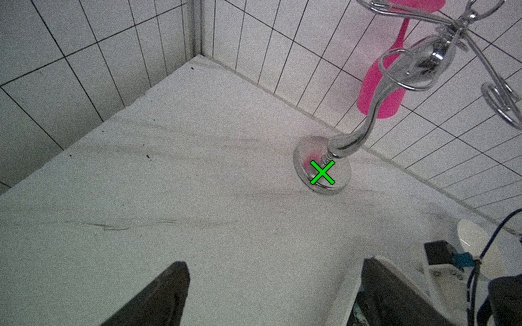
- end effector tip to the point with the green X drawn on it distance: 345 mm
